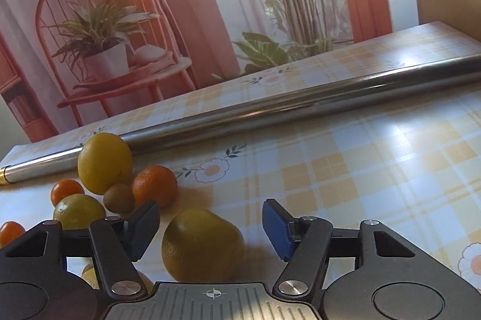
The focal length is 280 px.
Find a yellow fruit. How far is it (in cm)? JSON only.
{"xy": [203, 247], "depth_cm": 12.2}
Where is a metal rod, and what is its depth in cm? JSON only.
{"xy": [346, 95], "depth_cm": 22.8}
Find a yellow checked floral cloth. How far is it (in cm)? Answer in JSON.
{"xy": [435, 167], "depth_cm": 15.1}
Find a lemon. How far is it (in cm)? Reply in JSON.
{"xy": [76, 211], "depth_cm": 20.2}
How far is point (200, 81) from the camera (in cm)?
71.5
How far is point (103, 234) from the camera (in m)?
0.08
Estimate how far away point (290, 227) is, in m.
0.09
